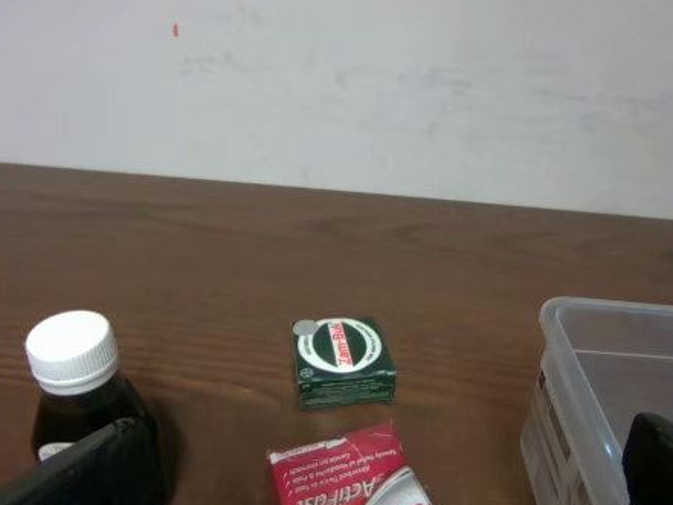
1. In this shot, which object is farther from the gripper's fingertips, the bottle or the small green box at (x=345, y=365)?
small green box
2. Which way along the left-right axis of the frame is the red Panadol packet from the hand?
left
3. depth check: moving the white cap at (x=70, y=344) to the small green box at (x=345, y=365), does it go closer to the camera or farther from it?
farther
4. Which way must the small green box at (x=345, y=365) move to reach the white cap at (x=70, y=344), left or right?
left
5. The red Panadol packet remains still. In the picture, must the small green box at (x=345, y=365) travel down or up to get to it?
down
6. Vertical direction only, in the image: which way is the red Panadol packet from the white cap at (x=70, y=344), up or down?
down
